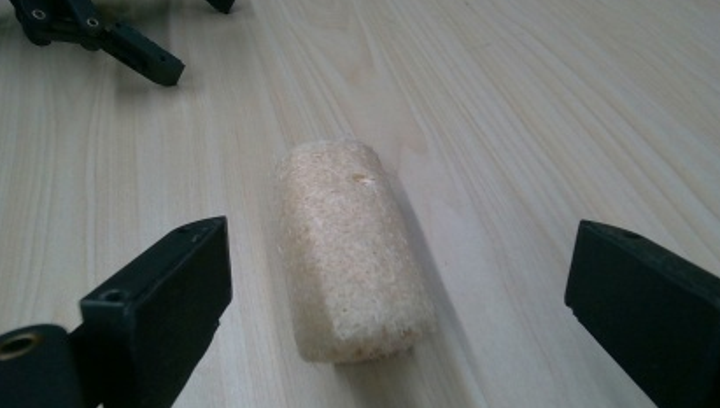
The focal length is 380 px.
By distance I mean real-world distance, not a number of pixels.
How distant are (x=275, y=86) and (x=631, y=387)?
0.768 feet

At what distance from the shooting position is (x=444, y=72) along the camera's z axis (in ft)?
0.78

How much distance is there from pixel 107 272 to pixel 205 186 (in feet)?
0.20

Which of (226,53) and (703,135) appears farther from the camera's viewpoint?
(226,53)

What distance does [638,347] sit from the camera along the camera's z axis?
7.3cm

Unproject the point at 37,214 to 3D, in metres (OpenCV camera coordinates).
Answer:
(-0.172, 0.006, 0.201)

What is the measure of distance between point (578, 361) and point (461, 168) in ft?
0.33

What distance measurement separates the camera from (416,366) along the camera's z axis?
150mm

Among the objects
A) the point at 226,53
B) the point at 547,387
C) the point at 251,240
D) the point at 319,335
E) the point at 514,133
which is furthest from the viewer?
the point at 226,53

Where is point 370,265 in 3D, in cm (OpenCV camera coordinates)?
(0.3, 2.0, 12.4)

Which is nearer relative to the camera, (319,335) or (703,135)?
(319,335)

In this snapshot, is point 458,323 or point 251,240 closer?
point 458,323

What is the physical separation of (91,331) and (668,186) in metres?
0.23

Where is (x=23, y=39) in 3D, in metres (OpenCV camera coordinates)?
(-0.257, -0.126, 0.290)

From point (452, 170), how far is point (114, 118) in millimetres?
209

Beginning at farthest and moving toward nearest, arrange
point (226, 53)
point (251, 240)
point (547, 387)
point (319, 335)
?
point (226, 53) → point (251, 240) → point (547, 387) → point (319, 335)

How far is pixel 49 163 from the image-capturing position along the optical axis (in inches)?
8.66

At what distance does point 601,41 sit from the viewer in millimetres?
245

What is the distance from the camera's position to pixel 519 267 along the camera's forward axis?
16.9 centimetres

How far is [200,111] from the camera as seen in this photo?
9.25 inches

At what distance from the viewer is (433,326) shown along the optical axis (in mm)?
124

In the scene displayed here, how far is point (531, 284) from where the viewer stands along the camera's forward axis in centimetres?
16.4

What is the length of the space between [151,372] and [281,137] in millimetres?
170
